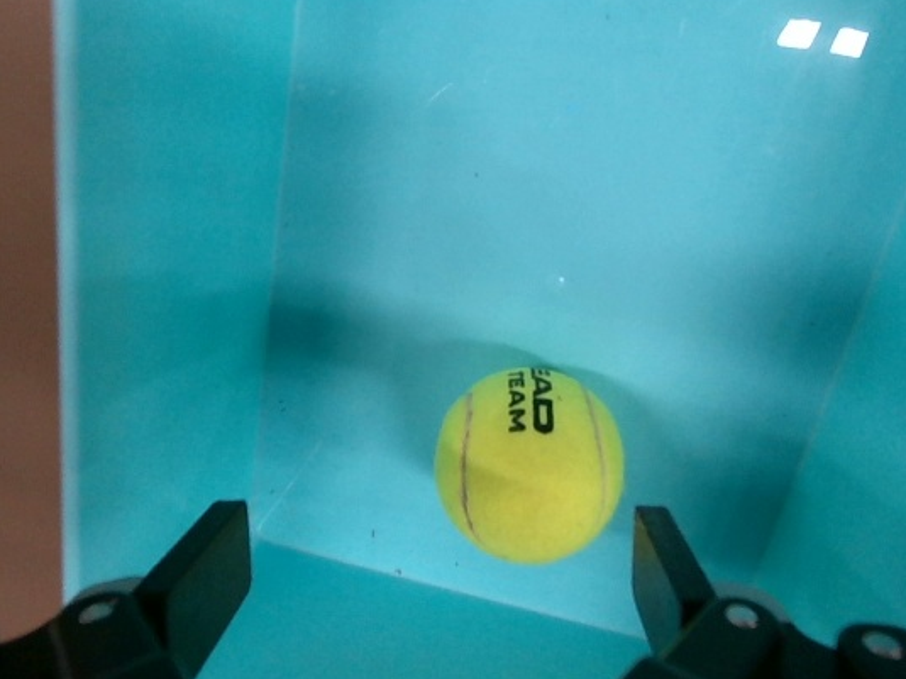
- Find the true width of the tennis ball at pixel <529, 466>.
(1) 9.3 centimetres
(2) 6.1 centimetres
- 2
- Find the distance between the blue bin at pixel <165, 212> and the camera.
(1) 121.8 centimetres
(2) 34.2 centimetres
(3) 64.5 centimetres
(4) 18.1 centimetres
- 4
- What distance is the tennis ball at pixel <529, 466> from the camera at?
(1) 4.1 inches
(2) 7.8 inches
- 2
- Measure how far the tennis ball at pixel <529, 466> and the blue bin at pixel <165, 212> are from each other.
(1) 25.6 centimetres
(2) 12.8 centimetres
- 2
